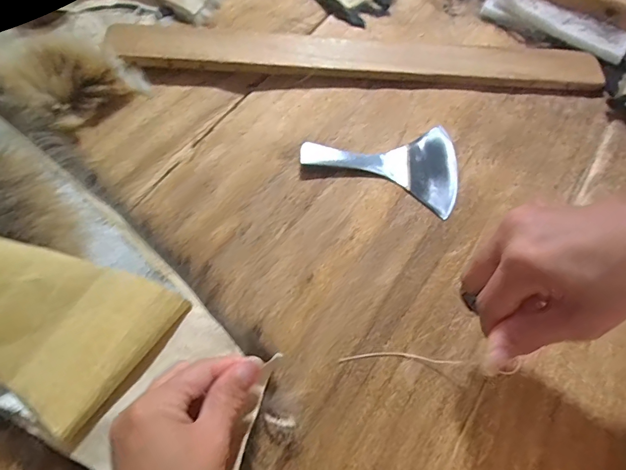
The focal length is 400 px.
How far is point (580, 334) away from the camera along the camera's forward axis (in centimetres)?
19.9

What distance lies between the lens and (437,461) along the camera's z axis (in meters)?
0.265

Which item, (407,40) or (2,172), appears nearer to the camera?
(2,172)

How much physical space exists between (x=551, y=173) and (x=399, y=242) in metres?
0.163

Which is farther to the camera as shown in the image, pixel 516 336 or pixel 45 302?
pixel 45 302

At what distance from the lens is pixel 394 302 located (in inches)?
12.15

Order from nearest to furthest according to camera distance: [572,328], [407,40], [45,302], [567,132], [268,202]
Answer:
[572,328], [45,302], [268,202], [567,132], [407,40]

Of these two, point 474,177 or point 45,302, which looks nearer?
point 45,302

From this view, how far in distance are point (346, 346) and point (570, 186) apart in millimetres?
252

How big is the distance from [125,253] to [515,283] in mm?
277

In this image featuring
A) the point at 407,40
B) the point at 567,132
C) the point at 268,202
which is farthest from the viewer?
the point at 407,40

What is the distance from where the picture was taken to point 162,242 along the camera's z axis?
0.327 meters

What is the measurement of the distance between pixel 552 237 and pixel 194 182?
27.6 centimetres

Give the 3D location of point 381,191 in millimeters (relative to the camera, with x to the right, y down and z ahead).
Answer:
(60, -38, 351)

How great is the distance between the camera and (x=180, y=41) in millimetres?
401

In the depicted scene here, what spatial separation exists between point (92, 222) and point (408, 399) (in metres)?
0.276

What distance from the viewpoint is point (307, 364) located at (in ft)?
0.938

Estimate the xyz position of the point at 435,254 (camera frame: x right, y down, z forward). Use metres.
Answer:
(0.100, 0.016, 0.326)

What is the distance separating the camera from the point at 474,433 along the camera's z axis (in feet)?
0.894

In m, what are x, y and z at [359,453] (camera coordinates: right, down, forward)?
(0.031, 0.145, 0.265)

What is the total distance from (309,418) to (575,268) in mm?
186

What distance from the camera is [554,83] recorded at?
40.1 centimetres

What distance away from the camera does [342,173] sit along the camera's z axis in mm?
359
